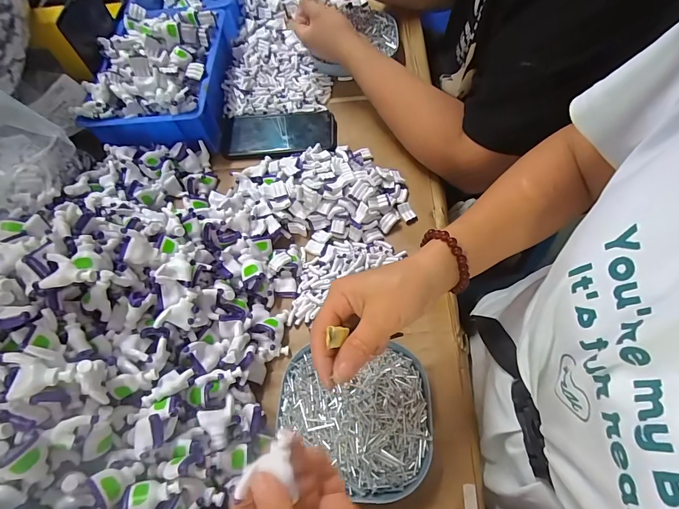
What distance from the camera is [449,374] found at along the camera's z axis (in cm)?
38.2

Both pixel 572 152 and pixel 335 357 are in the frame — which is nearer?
pixel 335 357

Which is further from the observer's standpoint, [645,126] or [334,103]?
[334,103]

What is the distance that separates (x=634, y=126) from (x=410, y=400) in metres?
0.28

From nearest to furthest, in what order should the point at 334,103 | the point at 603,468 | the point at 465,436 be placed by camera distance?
the point at 603,468
the point at 465,436
the point at 334,103

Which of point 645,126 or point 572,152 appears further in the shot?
point 572,152

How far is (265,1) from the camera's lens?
72.4cm

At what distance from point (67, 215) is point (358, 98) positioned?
426 millimetres

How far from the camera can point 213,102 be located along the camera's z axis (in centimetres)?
61.7

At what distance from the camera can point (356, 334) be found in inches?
10.44

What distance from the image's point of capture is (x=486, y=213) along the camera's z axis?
314mm

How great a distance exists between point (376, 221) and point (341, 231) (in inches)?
1.83

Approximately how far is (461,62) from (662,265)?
1.783 feet

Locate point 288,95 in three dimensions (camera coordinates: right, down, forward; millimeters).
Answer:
(-80, -253, 600)

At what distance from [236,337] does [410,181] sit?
0.979 feet

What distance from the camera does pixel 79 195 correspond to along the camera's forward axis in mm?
491

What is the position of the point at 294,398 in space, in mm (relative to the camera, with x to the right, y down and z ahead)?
(-42, 138, 354)

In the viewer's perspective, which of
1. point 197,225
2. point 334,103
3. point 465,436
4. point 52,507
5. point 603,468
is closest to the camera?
point 603,468

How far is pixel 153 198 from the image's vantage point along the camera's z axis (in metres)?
0.52

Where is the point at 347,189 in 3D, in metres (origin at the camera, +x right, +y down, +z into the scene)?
(0.010, -0.082, 0.471)

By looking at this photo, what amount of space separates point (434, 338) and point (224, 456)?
0.769ft

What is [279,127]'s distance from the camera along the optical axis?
0.56m

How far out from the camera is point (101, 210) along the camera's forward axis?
1.468 feet
